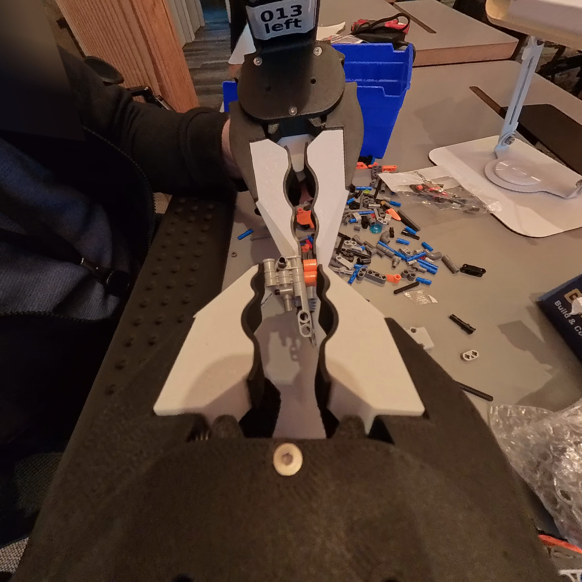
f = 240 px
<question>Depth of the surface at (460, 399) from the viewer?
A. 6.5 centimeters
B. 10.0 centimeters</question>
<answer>A.</answer>
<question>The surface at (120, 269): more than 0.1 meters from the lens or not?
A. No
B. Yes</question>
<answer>B.</answer>
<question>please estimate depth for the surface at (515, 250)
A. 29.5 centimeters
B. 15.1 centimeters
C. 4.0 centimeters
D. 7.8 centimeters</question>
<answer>A.</answer>
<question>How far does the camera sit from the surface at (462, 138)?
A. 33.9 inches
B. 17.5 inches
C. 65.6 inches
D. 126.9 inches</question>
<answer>B.</answer>
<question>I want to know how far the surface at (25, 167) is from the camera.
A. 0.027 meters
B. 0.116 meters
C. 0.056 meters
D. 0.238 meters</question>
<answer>D.</answer>
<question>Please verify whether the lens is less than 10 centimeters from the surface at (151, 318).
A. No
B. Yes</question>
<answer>A.</answer>
